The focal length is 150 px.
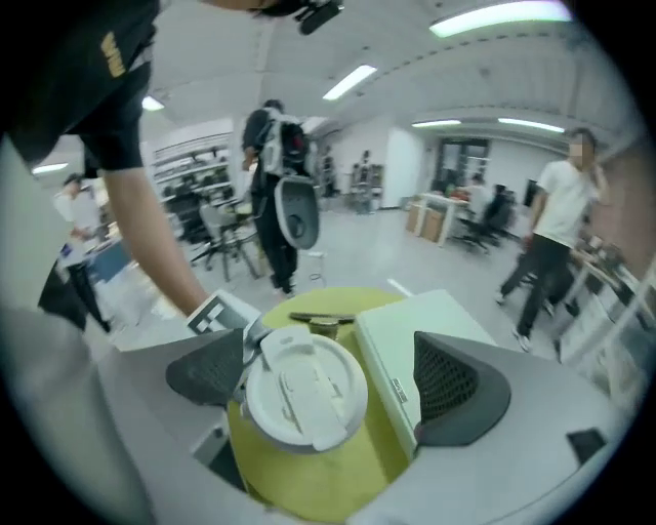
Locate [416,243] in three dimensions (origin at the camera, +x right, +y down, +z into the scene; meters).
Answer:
(1.522, -0.234, 2.447)

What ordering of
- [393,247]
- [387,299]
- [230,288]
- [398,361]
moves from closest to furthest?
1. [398,361]
2. [387,299]
3. [230,288]
4. [393,247]

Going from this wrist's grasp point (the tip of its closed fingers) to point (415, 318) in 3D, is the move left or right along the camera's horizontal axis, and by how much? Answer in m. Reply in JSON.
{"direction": "right", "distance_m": 0.191}

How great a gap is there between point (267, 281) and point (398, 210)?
4380mm

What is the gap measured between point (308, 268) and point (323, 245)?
2.089 feet

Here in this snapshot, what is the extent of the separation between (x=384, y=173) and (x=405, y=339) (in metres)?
4.491

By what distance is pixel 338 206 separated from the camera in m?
4.668

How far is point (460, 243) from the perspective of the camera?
2.479 metres

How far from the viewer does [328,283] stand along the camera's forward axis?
1.608 metres

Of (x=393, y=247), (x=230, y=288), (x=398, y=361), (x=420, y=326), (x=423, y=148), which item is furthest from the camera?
(x=423, y=148)

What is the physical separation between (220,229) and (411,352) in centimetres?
160.7

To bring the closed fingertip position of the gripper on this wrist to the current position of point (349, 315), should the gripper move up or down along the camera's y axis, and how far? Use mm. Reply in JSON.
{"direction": "down", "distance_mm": 93}

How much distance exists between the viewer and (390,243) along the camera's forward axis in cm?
244.2

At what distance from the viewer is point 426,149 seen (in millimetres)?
3856

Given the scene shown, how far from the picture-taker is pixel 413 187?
433.8 cm

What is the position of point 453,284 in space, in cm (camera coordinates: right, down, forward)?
(145.0, 31.9, 148.7)

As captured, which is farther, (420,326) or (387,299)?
(387,299)

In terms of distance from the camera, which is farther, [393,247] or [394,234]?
[394,234]

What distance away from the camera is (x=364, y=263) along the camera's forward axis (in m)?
1.939

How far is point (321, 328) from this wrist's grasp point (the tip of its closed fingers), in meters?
0.209

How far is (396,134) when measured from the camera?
329.6cm

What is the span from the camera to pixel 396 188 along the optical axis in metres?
4.073

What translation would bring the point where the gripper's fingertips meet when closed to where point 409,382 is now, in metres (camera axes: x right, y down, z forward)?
(0.133, 0.143, 0.077)

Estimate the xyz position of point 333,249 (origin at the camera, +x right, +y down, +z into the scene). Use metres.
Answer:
(0.077, -0.110, 2.273)

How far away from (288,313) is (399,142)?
4.921 metres

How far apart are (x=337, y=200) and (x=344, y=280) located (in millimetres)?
3565

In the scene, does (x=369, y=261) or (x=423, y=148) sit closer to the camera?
(x=369, y=261)
